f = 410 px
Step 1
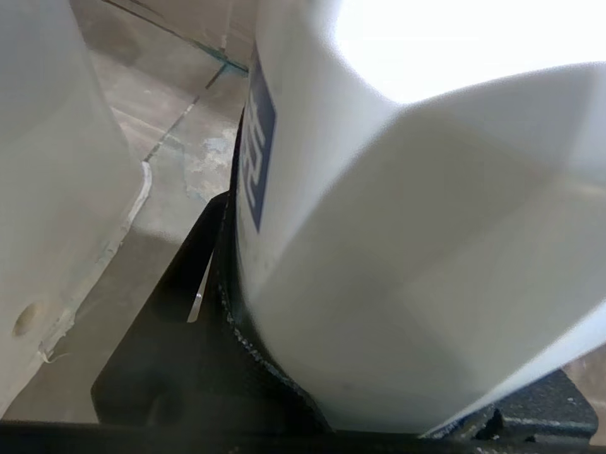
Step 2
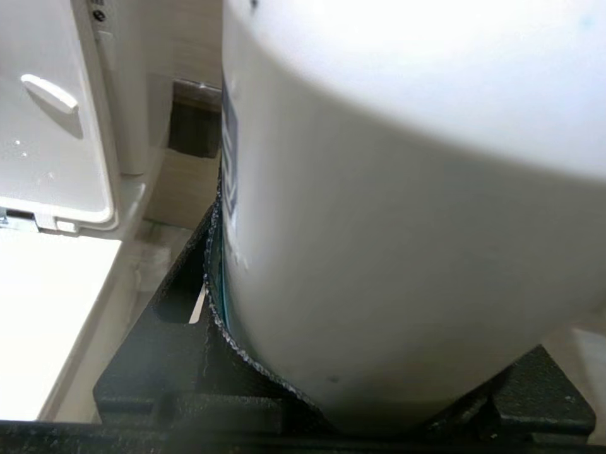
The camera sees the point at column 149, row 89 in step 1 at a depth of 0.357 m.
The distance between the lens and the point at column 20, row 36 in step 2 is 0.296 m.
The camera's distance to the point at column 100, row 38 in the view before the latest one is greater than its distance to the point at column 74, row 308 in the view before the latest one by 0.116 m.
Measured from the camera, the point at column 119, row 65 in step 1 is 0.360 m away.
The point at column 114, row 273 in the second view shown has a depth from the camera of 0.471 m.
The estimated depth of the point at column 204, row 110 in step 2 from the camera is 0.659 m.
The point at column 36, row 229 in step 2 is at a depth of 0.442 m.
